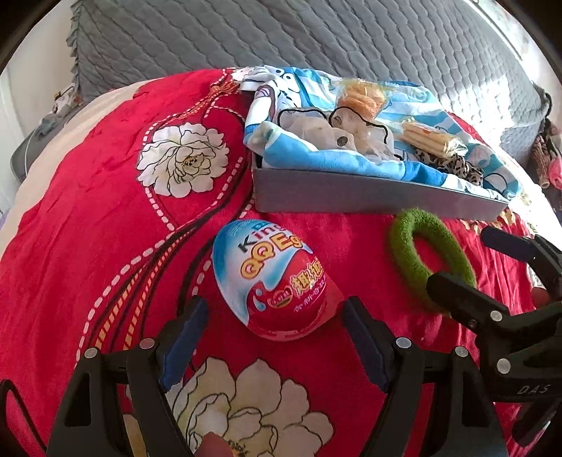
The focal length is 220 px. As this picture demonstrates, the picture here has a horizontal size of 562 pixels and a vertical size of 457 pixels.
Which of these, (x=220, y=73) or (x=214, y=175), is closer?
(x=214, y=175)

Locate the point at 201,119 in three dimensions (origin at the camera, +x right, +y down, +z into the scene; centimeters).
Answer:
(-8.3, -13.2, 19.9)

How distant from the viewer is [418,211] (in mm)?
139

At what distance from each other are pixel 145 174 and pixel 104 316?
0.12m

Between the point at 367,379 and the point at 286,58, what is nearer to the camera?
the point at 367,379

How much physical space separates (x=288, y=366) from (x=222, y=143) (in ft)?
0.63

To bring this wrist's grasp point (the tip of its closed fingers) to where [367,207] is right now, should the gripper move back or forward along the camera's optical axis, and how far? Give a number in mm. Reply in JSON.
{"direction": "forward", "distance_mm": 20}

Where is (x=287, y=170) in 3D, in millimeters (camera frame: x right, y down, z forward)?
(5, -40, 120)

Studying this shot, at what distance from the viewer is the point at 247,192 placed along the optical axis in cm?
16.5

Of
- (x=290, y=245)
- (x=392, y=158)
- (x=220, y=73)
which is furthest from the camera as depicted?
(x=220, y=73)

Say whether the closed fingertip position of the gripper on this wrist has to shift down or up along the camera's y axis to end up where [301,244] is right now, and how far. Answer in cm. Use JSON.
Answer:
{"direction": "up", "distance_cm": 3.3}

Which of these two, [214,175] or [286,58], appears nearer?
[214,175]

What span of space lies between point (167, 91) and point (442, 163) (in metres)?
0.39

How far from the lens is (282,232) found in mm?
100

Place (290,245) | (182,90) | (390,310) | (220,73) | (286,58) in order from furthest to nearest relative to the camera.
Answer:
(286,58)
(220,73)
(182,90)
(390,310)
(290,245)

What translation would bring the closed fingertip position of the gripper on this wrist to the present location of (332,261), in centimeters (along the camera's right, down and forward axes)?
(3.5, -2.2, 0.3)

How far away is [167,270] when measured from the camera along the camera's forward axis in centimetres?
11.2

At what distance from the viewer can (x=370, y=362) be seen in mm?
73

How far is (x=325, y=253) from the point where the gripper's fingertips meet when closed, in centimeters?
4.1

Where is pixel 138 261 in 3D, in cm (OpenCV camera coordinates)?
(-8.3, 1.2, 11.0)

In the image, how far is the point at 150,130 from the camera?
16.7cm

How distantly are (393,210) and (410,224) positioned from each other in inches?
0.89

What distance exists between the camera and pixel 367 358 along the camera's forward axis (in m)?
0.08

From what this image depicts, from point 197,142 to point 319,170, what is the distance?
12.8 centimetres

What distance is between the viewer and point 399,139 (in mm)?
221

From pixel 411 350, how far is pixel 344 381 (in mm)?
47

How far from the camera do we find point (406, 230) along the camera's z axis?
13.0 cm
